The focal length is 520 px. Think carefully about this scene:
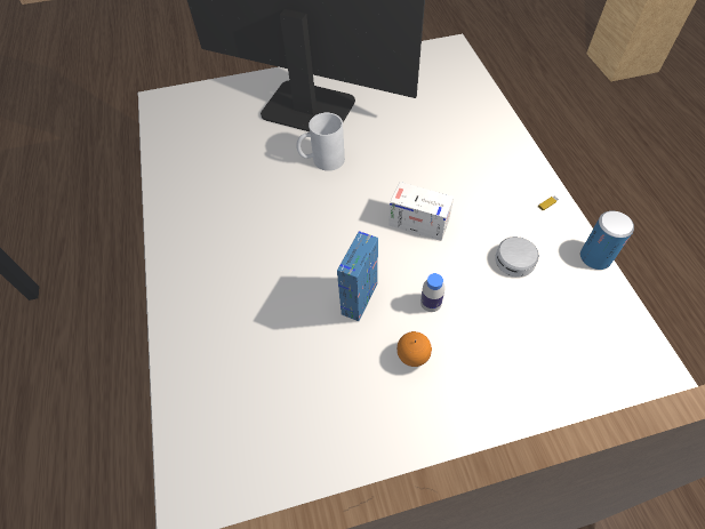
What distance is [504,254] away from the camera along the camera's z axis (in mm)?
1080

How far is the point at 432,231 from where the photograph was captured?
44.52 inches

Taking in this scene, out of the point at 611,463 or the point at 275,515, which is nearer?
the point at 275,515

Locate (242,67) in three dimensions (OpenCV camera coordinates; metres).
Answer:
(-0.576, -1.036, 2.733)

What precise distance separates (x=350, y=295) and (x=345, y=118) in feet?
1.968

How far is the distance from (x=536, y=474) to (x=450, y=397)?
62.4cm

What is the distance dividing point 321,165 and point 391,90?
24.4 centimetres

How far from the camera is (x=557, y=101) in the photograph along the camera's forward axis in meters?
2.519

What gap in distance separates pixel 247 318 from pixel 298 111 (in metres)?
0.613

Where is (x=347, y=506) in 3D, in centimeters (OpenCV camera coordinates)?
(-0.3, 14.5, 31.8)

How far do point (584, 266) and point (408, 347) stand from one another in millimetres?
442

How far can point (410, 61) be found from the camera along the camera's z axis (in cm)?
115.9

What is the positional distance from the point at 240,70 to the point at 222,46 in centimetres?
148.3

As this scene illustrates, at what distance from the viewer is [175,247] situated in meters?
1.159

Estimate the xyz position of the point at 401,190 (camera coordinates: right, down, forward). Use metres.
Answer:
(0.106, -0.161, 1.122)

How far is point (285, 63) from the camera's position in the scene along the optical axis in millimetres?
1302

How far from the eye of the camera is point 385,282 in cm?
109.2

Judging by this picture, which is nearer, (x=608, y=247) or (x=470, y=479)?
(x=470, y=479)

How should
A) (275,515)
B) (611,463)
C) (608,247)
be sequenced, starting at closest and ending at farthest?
1. (275,515)
2. (611,463)
3. (608,247)

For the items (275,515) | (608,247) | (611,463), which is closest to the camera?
(275,515)

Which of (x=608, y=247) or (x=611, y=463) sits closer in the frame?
(x=611, y=463)

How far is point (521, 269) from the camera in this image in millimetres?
1062

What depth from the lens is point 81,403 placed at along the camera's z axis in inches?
69.13
